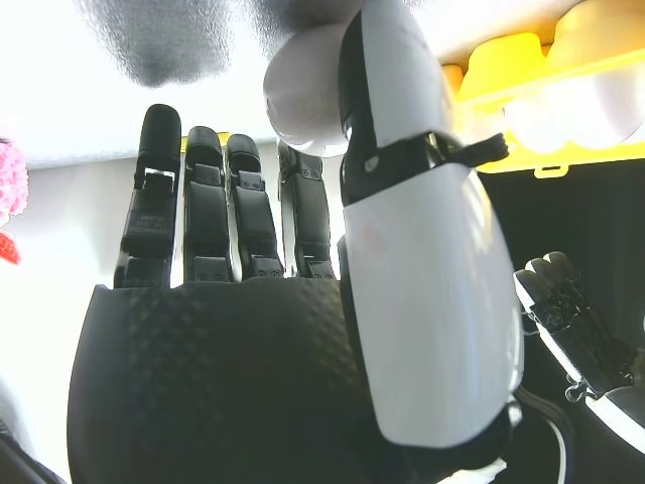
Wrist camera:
- Estimate depth: the point at (94, 172).
- 327 mm
- From the point at (34, 207), how far is the point at (9, 333)?
- 134 mm
- Give the depth of the point at (48, 398) relative to the camera.
- 332 mm
- What's the distance from my viewpoint to the point at (34, 207)?
- 309 mm
- Could you estimate how far the point at (9, 333) is from the camera?
- 314 mm
- Could you estimate how far the point at (72, 215) is from the camera?
- 325 mm
- How far does the point at (127, 170) lie from the point of view of this shot?
- 341 mm
- Need depth of the point at (13, 337) from the camera.
- 316 mm
